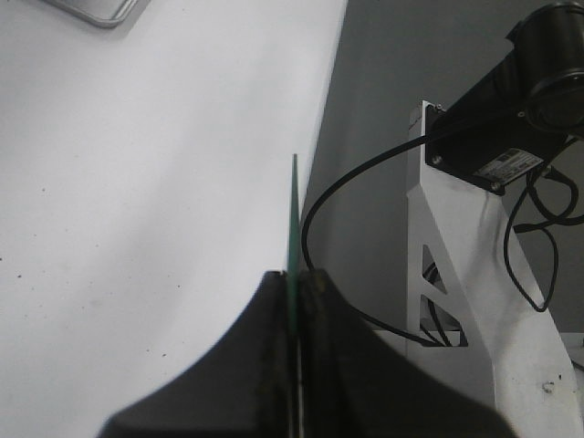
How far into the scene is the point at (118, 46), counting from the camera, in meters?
0.345
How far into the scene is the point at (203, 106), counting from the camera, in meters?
0.353
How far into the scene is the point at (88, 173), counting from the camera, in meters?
0.287
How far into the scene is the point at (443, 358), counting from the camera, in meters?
0.499
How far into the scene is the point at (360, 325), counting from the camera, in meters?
0.090
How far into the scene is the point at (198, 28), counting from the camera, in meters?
0.392
